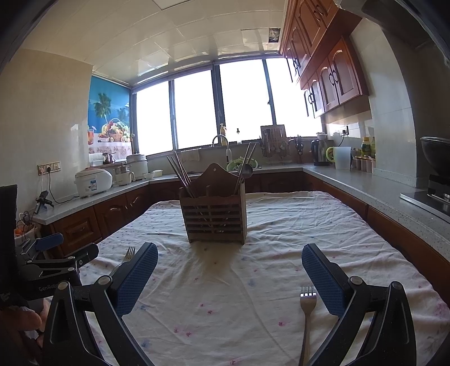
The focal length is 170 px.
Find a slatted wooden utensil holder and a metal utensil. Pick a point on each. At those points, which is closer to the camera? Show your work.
Slatted wooden utensil holder: pixel (216, 215), depth ≈ 38.4 cm
Metal utensil: pixel (308, 296), depth ≈ 18.9 cm
Comparison: 18.9 < 38.4
Answer: metal utensil
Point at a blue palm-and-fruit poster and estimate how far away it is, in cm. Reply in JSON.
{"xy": [108, 109], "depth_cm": 165.7}
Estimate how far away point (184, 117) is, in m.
2.129
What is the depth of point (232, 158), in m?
1.905
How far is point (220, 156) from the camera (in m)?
1.939
